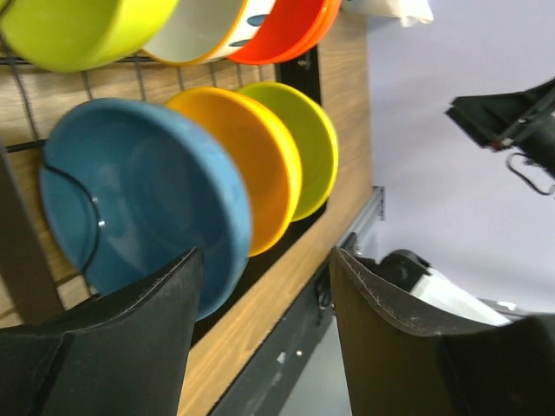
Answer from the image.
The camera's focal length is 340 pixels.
What left-right shift would put the TCP in line with the blue bowl at x=165, y=186?
Answer:
Left: 0.057 meters
Tool tip moves 0.11 meters along its heading. Still short of the blue bowl at x=165, y=186 afterwards? (Y/N)
Answer:
N
